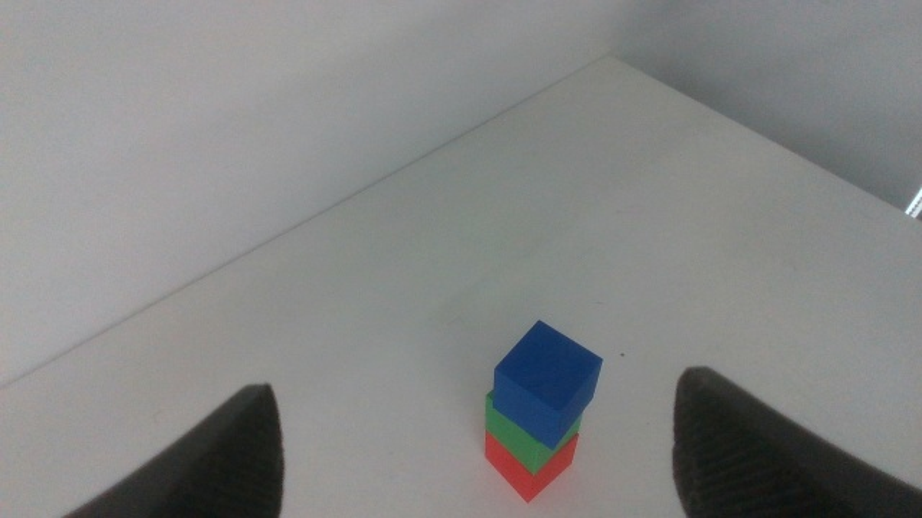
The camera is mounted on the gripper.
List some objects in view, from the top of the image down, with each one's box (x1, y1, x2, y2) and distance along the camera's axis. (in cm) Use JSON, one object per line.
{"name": "blue cube", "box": [494, 321, 602, 449], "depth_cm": 39.2}
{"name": "green cube", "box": [485, 391, 582, 475], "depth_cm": 44.0}
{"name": "red cube", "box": [485, 432, 579, 502], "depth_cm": 48.2}

